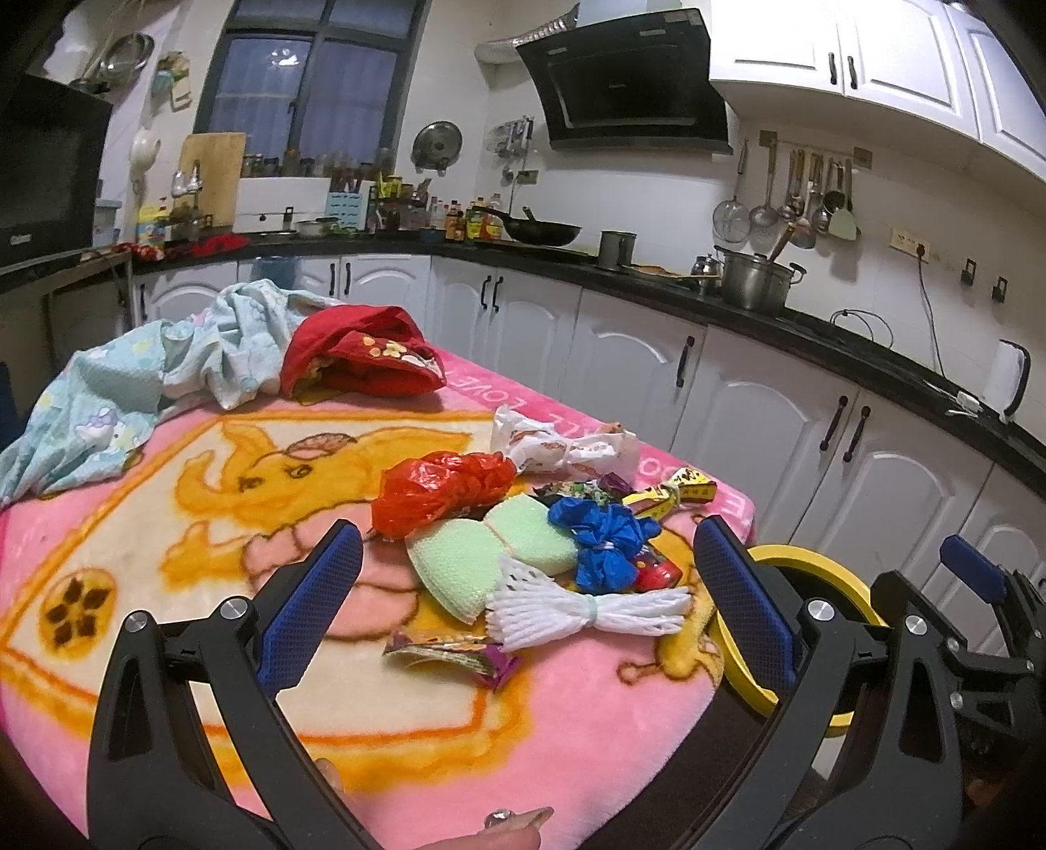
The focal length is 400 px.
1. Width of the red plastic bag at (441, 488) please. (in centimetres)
Just about 4.9 cm.
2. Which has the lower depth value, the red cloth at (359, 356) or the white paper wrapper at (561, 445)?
That's the white paper wrapper.
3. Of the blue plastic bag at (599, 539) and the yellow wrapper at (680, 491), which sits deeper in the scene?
The yellow wrapper, I'd say.
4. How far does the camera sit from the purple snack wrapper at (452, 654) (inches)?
The camera is 7.8 in from the purple snack wrapper at (452, 654).
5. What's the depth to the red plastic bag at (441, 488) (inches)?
About 11.0 in from the camera.
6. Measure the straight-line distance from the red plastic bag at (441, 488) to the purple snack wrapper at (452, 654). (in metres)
About 0.118 m.
